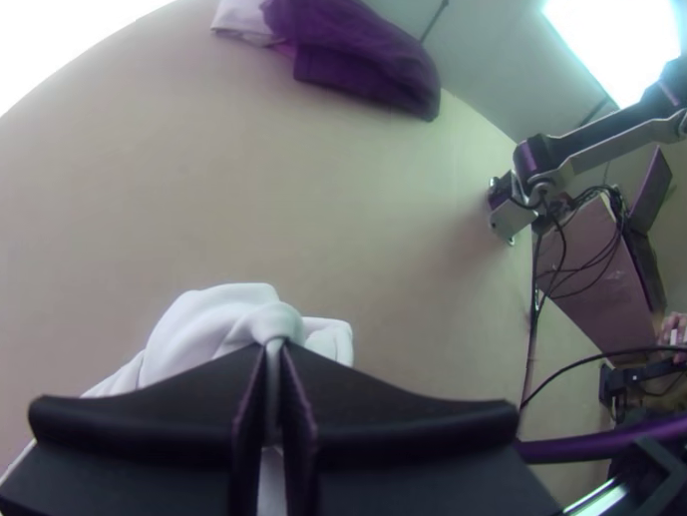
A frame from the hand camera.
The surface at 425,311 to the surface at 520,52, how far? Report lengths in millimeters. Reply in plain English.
Measured in 3D, the distance from the surface at 425,311 to the surface at 520,52 is 1688 millimeters.
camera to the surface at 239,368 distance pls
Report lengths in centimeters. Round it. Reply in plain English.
The surface at 239,368 lies at roughly 8 centimeters from the camera.
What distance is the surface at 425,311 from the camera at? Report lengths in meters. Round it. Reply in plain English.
The range from the camera to the surface at 425,311 is 0.36 meters.
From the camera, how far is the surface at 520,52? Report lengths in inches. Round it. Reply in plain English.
The surface at 520,52 lies at roughly 53 inches from the camera.
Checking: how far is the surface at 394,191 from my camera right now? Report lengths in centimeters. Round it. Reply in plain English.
In this image, the depth of the surface at 394,191 is roughly 42 centimeters.
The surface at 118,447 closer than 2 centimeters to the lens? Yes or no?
no
